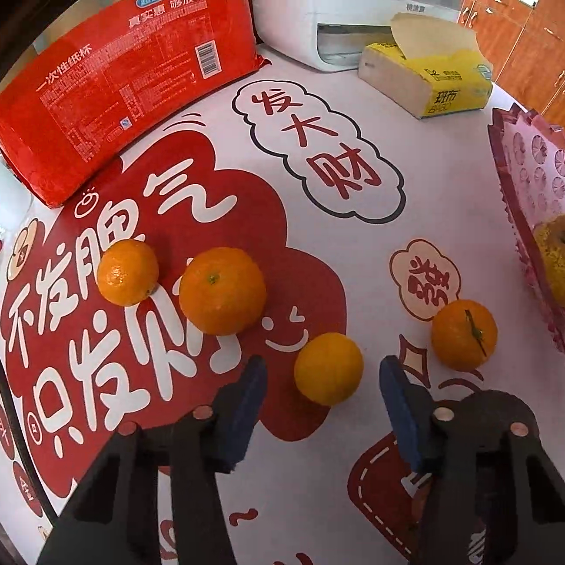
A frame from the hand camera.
Question: Jaw opening for the yellow fruit at (329,365)? Use cm. No need to be exact.
Answer: The yellow fruit at (329,365): about 3 cm.

